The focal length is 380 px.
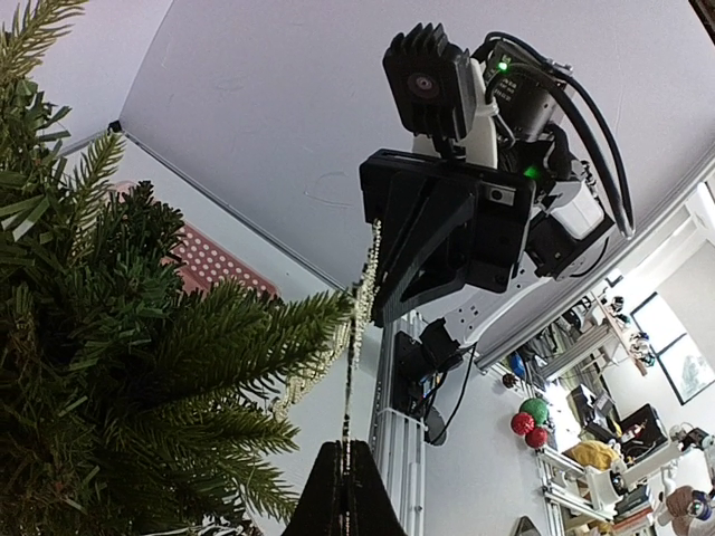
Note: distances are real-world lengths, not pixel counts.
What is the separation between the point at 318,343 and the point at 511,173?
0.143 metres

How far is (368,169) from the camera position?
0.694ft

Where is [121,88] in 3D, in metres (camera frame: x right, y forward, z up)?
(-0.458, 0.620, 0.349)

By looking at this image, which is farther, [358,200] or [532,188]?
[358,200]

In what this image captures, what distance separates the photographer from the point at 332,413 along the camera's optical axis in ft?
1.833

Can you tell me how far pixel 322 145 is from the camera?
68.8 centimetres

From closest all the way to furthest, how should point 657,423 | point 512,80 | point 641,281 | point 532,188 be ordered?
point 532,188 < point 512,80 < point 657,423 < point 641,281

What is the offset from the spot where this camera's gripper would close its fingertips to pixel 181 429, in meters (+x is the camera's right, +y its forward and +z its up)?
(-0.064, 0.034, -0.012)

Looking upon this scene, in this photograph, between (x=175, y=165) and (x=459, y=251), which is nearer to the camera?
(x=459, y=251)

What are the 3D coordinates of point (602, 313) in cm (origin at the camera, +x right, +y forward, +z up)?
(252.4, 316.2, -51.3)

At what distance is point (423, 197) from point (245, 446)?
0.143 metres

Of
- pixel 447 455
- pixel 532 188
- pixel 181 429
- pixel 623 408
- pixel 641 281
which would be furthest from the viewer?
pixel 641 281

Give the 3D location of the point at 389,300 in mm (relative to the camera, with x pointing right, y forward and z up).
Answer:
(18, 165, -17)

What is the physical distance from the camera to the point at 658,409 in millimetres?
3393

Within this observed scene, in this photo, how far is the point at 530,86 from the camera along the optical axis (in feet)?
0.683

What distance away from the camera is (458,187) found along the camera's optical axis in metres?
0.183

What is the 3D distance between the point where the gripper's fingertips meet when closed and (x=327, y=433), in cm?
47.9

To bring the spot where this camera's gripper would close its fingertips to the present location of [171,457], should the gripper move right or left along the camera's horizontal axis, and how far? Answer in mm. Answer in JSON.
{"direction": "left", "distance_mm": 66}

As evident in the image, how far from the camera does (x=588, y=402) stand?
3.561 meters

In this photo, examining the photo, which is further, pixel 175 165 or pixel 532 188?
pixel 175 165

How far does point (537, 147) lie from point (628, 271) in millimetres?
5904

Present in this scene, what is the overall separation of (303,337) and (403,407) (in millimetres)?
584

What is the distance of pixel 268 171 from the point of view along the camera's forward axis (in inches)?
28.62

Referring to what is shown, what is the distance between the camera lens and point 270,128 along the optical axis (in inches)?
26.80

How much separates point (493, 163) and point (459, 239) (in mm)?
49

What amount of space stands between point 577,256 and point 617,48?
1.384 ft

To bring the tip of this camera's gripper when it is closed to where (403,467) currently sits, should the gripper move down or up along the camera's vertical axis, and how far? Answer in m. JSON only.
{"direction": "down", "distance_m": 0.282}
